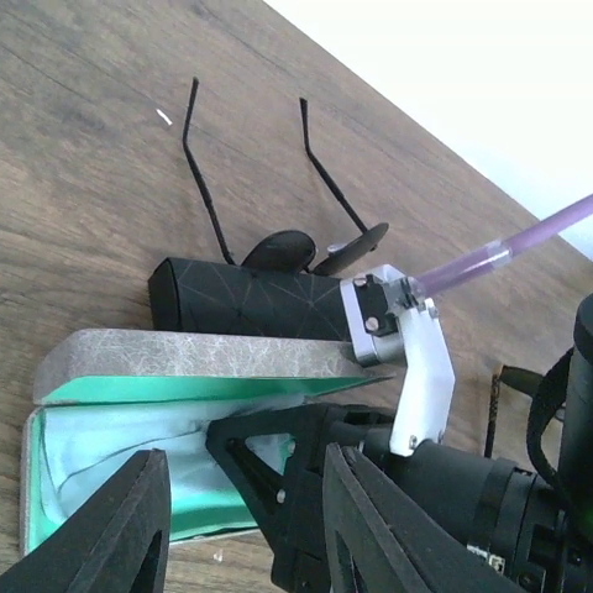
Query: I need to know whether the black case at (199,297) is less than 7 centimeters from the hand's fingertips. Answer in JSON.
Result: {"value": false}
